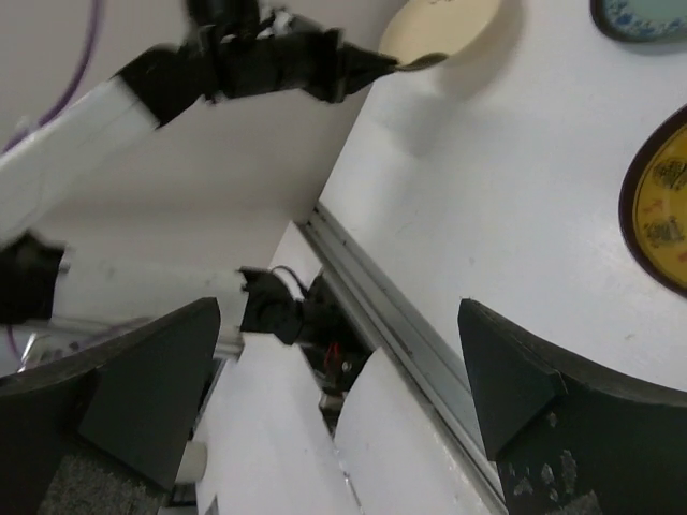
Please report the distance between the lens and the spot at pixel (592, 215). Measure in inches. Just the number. 13.2
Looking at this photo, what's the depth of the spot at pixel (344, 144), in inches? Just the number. 30.6
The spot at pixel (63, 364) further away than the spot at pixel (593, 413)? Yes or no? yes
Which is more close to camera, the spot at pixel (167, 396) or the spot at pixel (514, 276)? spot at pixel (167, 396)
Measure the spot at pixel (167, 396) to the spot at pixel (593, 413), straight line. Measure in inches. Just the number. 3.8
